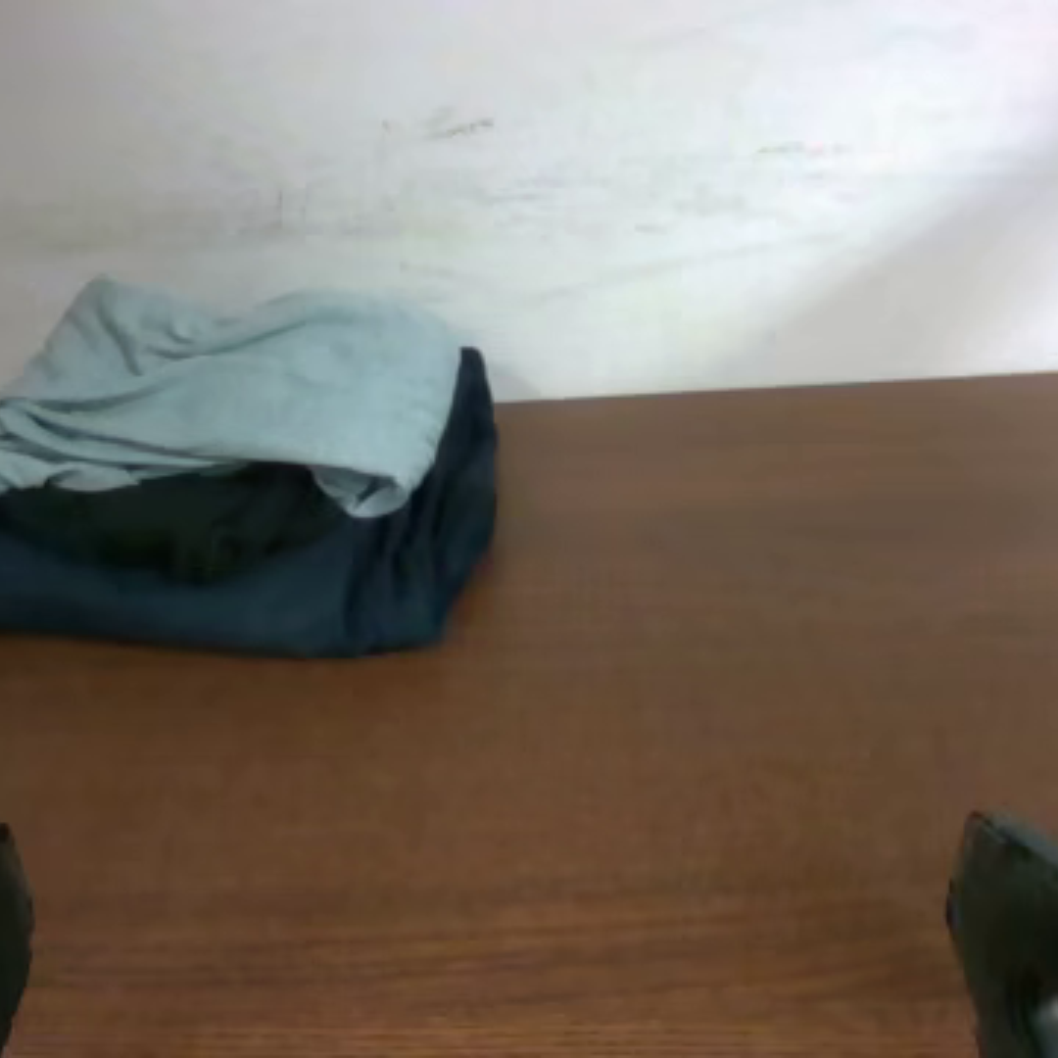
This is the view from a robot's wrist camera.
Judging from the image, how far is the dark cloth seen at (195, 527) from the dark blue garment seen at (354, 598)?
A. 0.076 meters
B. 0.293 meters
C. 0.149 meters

A.

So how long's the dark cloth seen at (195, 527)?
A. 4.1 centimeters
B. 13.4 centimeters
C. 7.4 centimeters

B.

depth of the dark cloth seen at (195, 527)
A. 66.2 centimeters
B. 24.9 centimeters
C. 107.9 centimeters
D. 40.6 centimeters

D.

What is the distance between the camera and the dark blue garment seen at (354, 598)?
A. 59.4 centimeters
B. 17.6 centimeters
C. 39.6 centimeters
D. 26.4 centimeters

C.

